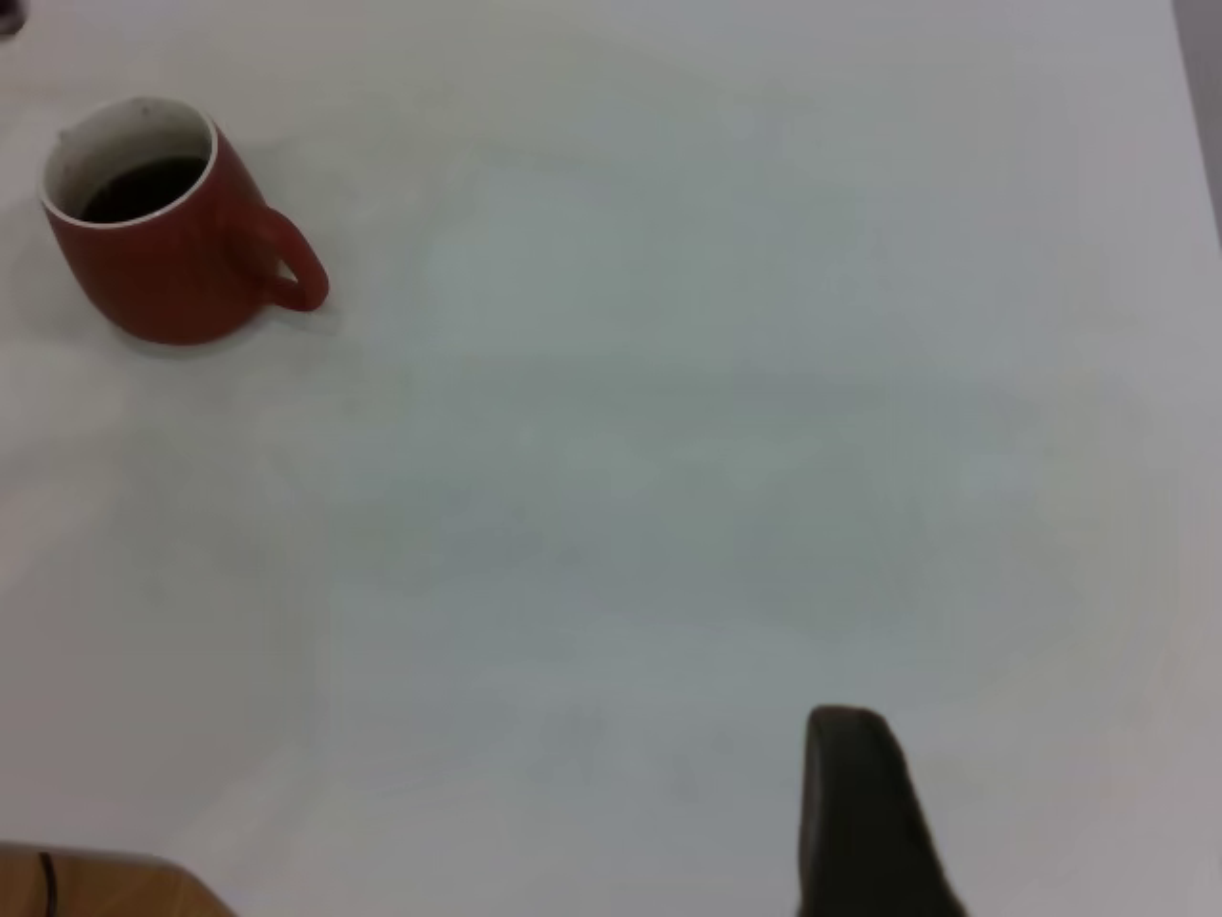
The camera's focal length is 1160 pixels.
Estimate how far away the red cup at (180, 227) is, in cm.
56.0
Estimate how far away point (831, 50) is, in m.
0.666
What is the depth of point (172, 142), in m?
0.555
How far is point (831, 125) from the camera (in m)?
0.638
